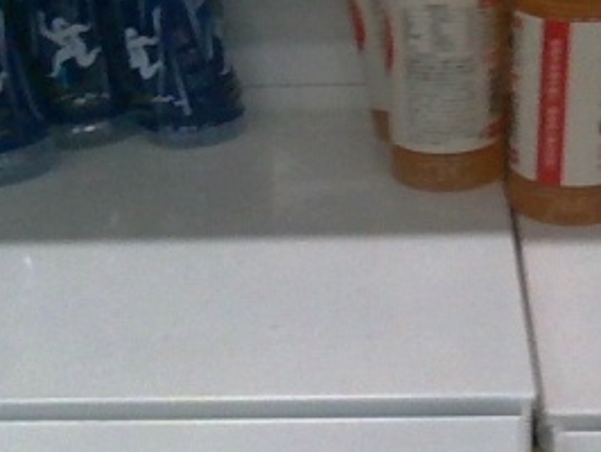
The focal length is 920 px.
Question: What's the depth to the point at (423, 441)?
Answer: 32.8 centimetres

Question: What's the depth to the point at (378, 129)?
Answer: 56.8 centimetres

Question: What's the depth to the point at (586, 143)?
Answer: 42.8 centimetres

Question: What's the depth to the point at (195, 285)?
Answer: 42.3 centimetres

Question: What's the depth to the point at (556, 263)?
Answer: 41.8 centimetres

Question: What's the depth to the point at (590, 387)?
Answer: 33.2 centimetres

